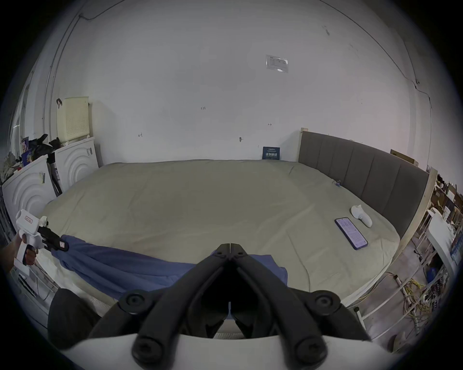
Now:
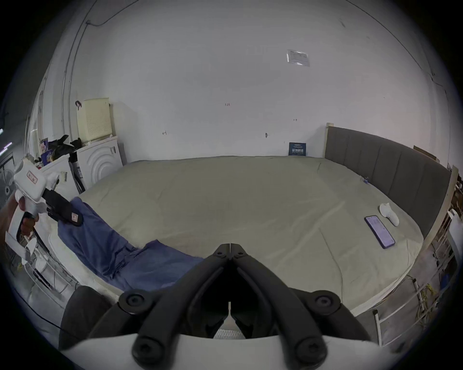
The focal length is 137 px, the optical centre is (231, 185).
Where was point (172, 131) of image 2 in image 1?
[148, 134]
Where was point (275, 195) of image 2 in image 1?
[244, 199]
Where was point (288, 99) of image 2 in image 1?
[264, 104]
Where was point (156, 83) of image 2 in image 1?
[135, 84]
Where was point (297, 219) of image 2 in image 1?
[264, 222]
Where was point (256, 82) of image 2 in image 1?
[233, 87]
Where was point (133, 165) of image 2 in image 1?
[108, 168]
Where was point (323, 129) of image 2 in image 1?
[297, 134]
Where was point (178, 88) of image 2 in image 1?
[156, 90]
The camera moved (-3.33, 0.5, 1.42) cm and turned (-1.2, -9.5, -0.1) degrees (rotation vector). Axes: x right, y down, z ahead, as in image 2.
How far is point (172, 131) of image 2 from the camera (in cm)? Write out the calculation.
In image 1: (148, 134)
Lens distortion: too large to triangulate
Depth ≈ 119.8 cm
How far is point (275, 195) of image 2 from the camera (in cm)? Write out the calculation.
In image 1: (244, 199)
Lens distortion: small
Without the rotation = (244, 199) rotated by (1.2, 9.5, 0.1) degrees = (267, 197)
Parallax in x = 267 - 275 = -8 px, too small to triangulate
Depth ≈ 55.3 cm
